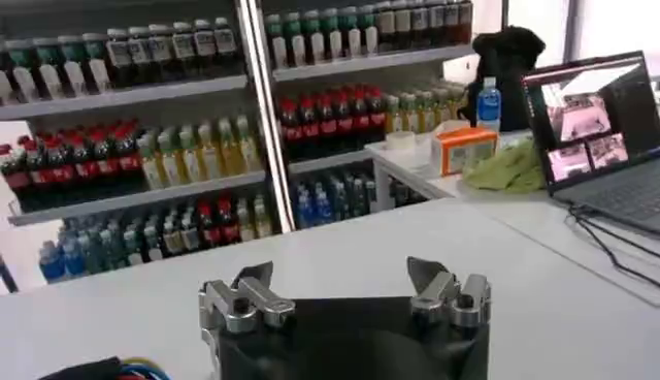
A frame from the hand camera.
Operator: What's the z-distance of the spot at (527, 169) from the camera?
1) 0.70 m
2) 0.45 m
Robot: 1)
Operator: As seen in the photo, which lies farther from the camera: the spot at (516, 233) or the spot at (246, 124)?
1) the spot at (516, 233)
2) the spot at (246, 124)
Robot: 2)
Operator: How far is the spot at (211, 197) from where the picture was taken?
1) 0.72 m
2) 0.35 m
3) 1.47 m
Robot: 3)
